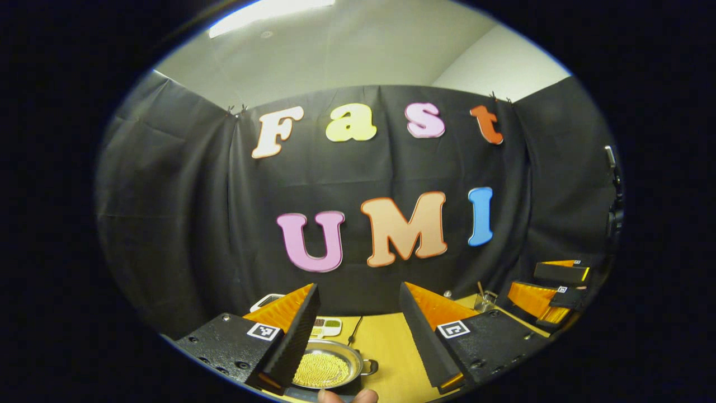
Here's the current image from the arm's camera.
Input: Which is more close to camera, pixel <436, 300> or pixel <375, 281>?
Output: pixel <436, 300>
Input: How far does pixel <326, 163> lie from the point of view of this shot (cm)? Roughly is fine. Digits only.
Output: 72
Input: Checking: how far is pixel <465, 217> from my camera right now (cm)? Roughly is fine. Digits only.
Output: 66
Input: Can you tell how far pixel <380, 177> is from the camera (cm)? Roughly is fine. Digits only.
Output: 69
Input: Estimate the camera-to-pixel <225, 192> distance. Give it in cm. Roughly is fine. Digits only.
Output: 77
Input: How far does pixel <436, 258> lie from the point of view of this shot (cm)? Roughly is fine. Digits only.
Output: 68
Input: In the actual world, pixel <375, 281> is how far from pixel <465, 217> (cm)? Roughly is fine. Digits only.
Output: 50
